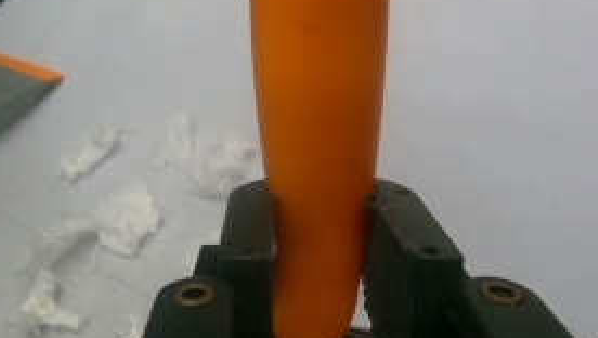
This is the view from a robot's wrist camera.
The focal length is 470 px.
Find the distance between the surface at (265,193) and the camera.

Around 3.9 inches.

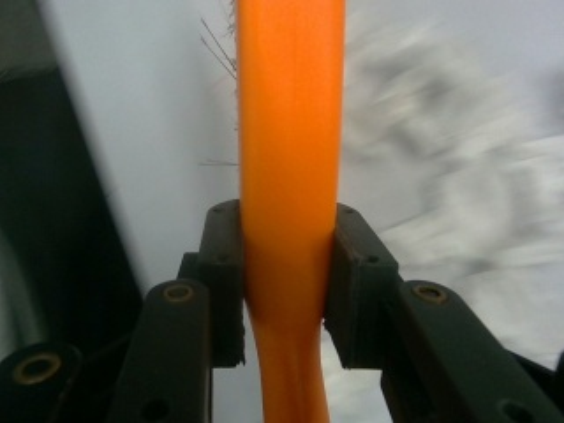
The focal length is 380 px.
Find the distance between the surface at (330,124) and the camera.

Around 3.3 inches.

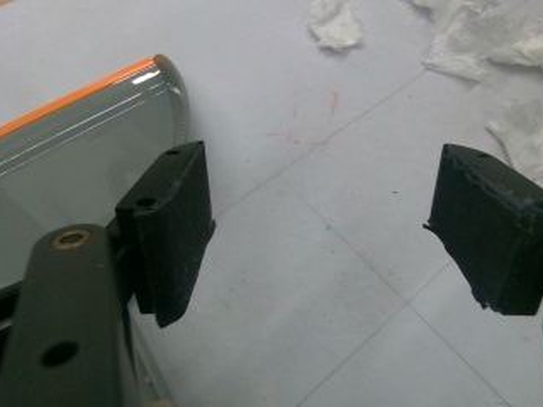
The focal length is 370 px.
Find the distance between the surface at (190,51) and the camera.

Around 10.5 inches.

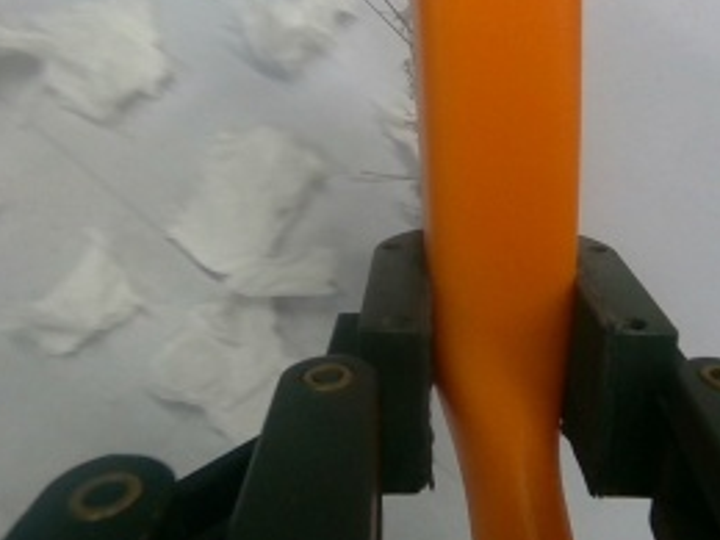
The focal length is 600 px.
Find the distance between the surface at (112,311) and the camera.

Around 8.3 inches.

